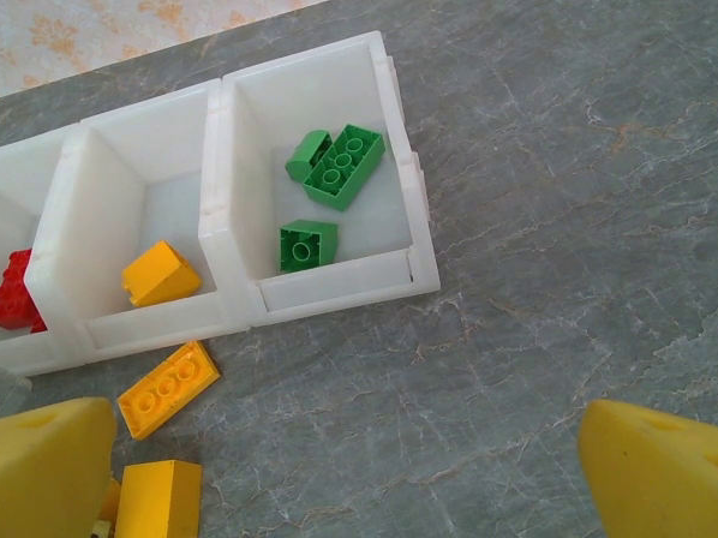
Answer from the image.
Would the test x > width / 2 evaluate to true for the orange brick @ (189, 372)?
no

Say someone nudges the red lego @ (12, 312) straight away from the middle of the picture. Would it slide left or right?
left

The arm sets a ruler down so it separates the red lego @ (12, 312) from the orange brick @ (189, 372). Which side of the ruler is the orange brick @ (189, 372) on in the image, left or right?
right

